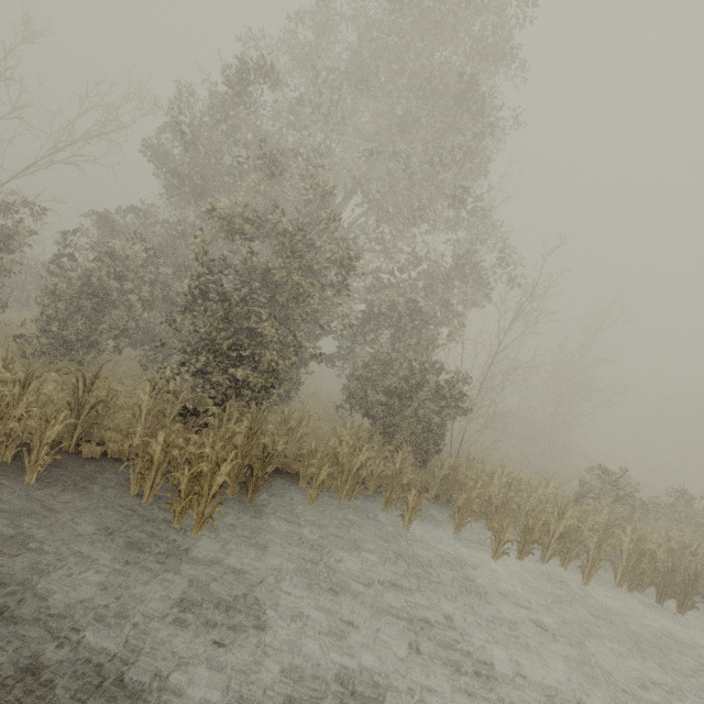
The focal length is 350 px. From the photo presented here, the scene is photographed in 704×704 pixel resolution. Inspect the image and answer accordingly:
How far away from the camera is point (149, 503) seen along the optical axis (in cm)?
652

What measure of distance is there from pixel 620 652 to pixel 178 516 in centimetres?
892

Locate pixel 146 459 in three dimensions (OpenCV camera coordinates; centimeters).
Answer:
(-383, 200, 657)

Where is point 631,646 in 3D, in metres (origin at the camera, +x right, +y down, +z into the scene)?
(5.79, 6.09, 7.29)

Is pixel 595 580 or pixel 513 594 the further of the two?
pixel 595 580

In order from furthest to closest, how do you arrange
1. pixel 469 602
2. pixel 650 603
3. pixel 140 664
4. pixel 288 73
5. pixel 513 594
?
pixel 288 73
pixel 650 603
pixel 513 594
pixel 469 602
pixel 140 664

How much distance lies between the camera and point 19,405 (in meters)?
6.32

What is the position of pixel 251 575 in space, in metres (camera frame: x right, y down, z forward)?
(-1.63, 3.61, 5.68)

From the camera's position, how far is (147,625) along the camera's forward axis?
430cm

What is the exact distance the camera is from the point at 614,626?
7.80m

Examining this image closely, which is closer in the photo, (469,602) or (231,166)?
(469,602)

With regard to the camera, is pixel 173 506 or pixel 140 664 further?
pixel 173 506

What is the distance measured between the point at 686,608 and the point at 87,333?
63.1 feet

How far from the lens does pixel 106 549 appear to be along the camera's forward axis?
5211 mm

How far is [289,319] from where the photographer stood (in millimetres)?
10430

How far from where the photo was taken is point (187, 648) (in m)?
4.19

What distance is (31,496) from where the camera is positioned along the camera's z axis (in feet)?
18.9

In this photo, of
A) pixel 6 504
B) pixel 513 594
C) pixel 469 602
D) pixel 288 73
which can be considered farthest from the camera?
pixel 288 73

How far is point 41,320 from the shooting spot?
37.3 feet

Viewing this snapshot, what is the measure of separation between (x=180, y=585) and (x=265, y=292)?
6615mm

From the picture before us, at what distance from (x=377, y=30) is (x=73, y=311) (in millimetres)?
14711
